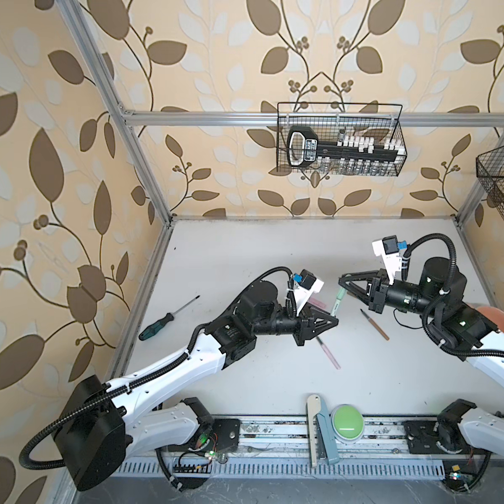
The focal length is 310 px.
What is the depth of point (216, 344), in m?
0.549
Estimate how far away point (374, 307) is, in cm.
59.9
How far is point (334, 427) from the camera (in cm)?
74.4
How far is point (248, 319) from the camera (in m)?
0.574
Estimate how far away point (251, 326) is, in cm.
58.1
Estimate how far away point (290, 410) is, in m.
0.796
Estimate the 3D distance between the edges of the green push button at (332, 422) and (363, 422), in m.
0.077
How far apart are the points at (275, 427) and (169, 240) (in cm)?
75.3
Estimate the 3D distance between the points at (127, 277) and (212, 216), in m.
0.391
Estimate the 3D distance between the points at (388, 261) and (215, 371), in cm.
38.1
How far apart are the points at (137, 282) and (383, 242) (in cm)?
87.2
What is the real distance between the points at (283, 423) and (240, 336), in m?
0.353
